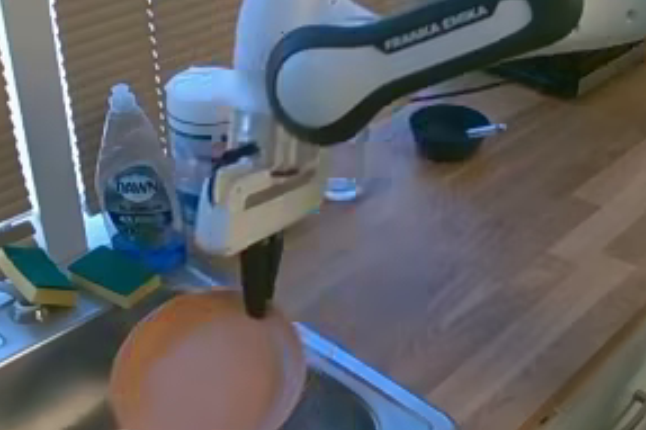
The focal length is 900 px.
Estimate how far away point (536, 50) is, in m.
0.701
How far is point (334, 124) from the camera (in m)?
0.738
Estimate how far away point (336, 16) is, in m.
0.830
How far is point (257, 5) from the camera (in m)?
0.835
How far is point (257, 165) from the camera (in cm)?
86.0
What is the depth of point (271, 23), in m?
0.829
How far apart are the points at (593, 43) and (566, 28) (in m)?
0.046
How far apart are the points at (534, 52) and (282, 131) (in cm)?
25.4
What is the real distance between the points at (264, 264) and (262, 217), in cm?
6.6
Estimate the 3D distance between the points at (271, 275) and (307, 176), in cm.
11.0
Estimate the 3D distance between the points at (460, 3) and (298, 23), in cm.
18.2
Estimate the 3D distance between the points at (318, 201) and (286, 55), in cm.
27.1
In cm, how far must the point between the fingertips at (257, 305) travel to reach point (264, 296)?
2.2
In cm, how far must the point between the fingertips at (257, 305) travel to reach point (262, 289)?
3.0
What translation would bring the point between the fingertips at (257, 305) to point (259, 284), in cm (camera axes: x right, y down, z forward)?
0.3, -2.4, -2.3
